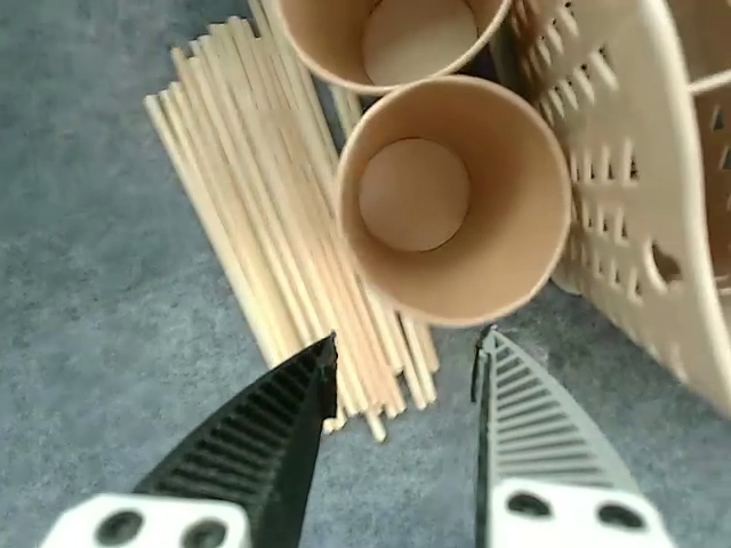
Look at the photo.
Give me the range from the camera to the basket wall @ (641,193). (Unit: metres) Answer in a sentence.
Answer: Seen from the camera, the basket wall @ (641,193) lies at a depth of 0.114 m.
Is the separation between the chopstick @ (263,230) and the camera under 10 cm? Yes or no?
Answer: no
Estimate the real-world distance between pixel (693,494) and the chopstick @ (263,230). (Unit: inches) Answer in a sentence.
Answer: Pixel (693,494) and the chopstick @ (263,230) sit about 9.7 in from each other.
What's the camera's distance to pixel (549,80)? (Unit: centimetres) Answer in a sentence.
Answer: The distance between the lens and pixel (549,80) is 16.1 cm.
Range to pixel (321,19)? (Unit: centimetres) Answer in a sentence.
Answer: Pixel (321,19) appears at a camera distance of 18.8 cm.
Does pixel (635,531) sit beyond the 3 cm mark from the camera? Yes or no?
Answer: yes
